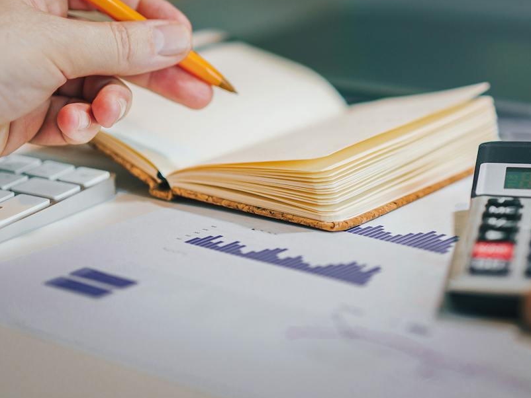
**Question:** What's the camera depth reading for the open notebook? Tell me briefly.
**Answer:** It's roughly 0.708 m from the lens.

